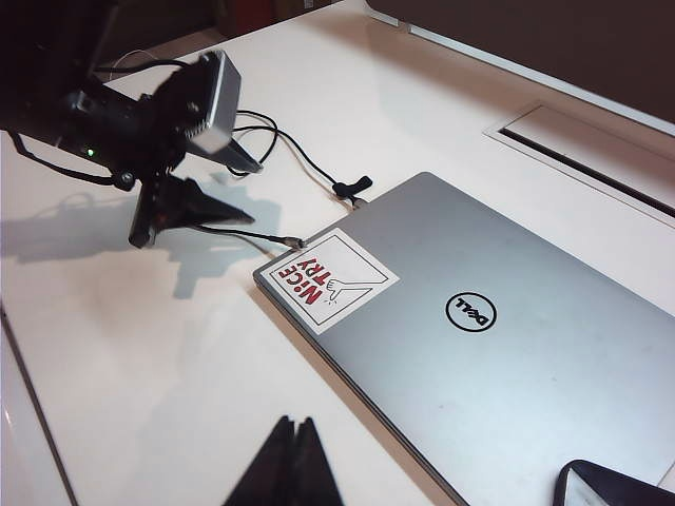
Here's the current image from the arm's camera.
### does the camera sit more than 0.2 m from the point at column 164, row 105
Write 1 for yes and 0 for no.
1

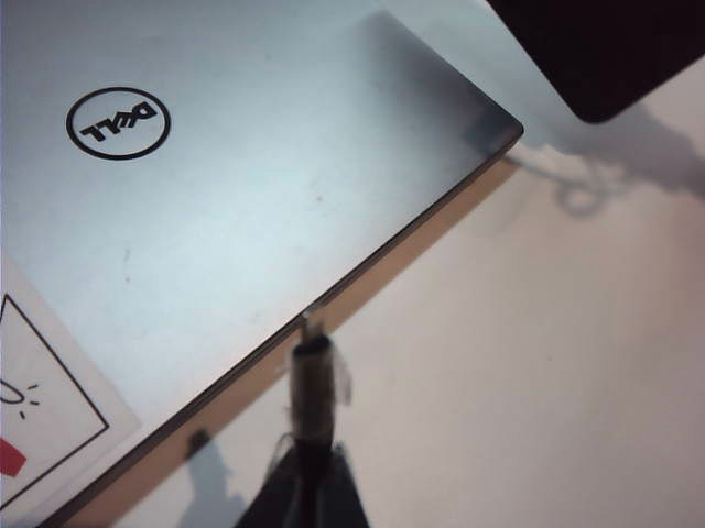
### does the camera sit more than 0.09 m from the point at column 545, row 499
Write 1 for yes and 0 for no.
1

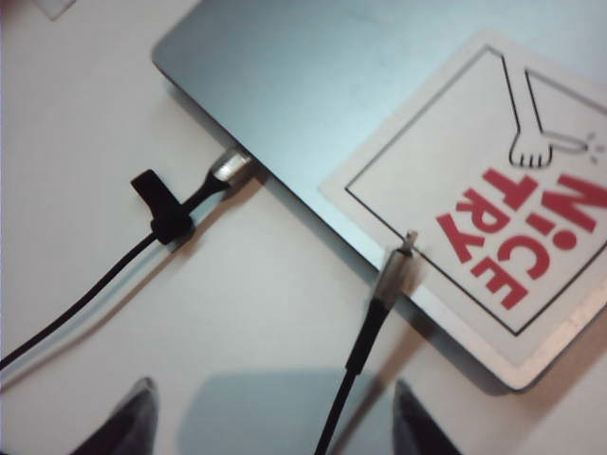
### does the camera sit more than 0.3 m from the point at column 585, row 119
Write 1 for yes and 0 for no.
0

